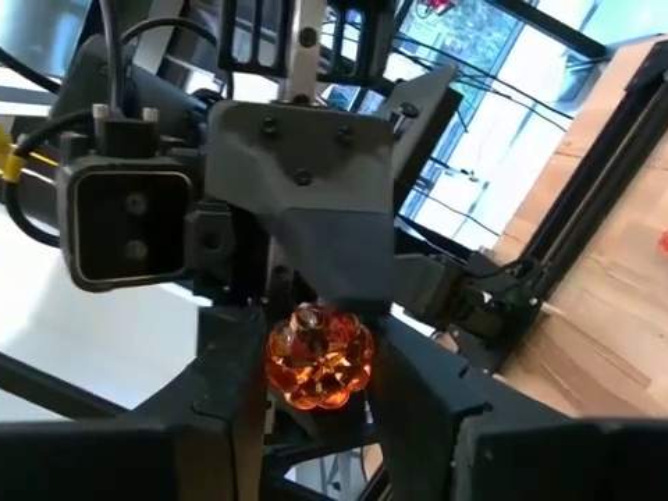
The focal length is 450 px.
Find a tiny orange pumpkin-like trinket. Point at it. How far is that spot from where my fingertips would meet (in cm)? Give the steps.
Where the fingertips would meet: at (323, 326), depth ≈ 10.9 cm
Tiny orange pumpkin-like trinket: at (319, 348), depth ≈ 10.0 cm
Forward = object depth − fingertip depth = 10.0 − 10.9 = -0.9 cm
Right of the fingertips ≈ -0.2 cm
Down from the fingertips ≈ 0.3 cm
Straight-line distance = √(forward² + right² + down²) = √((-0.9)² + (-0.2)² + 0.3²) = 1.0 cm
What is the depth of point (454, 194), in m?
3.032
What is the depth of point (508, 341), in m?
0.551
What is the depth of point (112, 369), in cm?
342.7
